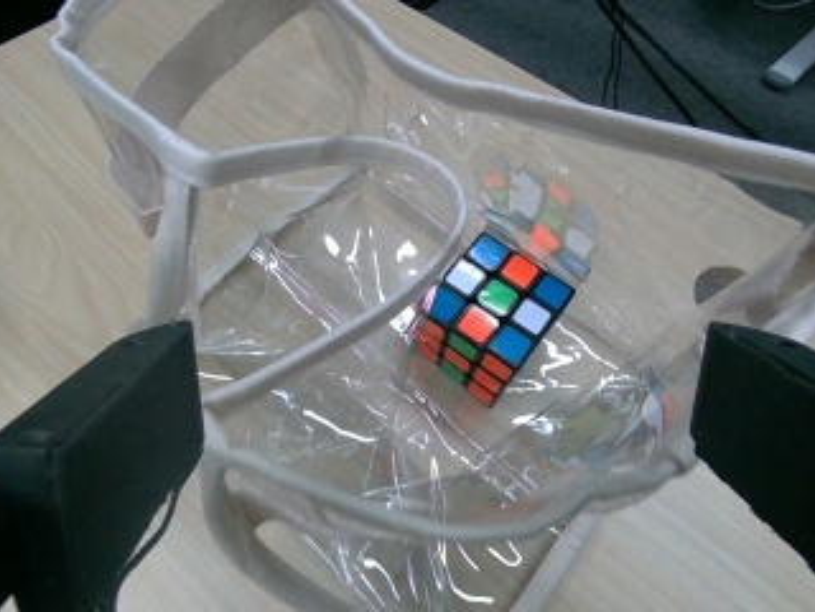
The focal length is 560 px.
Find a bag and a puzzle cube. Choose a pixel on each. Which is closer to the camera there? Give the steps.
Bag: at (403, 179), depth ≈ 38.2 cm
Puzzle cube: at (497, 302), depth ≈ 26.9 cm
Comparison: 26.9 < 38.2
Answer: puzzle cube
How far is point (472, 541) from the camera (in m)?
0.266
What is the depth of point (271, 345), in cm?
31.8
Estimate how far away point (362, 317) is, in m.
0.319
